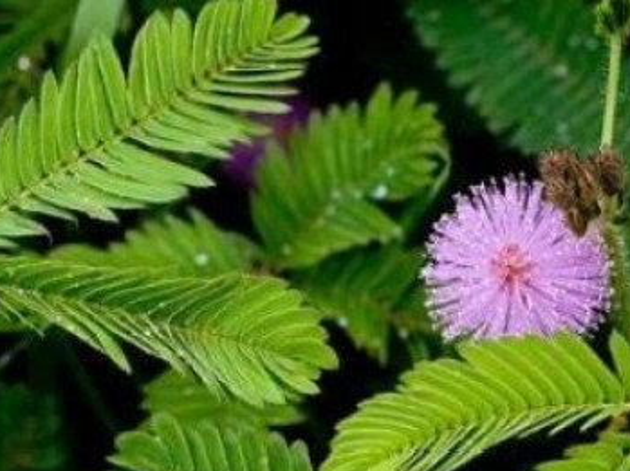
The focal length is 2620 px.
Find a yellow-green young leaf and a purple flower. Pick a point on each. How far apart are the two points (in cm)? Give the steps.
Yellow-green young leaf: at (165, 320), depth ~ 25.7 cm
Purple flower: at (513, 266), depth ~ 25.7 cm
Offset in the image plane ~ 3.5 cm
Depth offset = 25.7 - 25.7 = 0.0 cm
Total distance = sqrt(offset in the image plane**2 + depth offset**2) = sqrt(3.5**2 + 0.0**2) = 3.5 cm
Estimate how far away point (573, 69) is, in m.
0.306
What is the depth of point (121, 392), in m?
0.337
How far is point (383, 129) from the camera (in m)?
0.303
